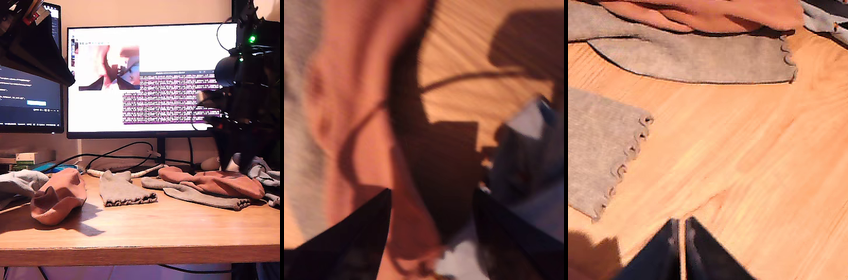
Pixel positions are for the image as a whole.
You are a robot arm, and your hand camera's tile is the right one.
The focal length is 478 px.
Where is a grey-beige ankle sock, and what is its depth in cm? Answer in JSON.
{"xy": [669, 49], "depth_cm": 37.9}
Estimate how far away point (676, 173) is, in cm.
33.8
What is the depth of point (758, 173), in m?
0.346
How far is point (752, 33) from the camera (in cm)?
40.4
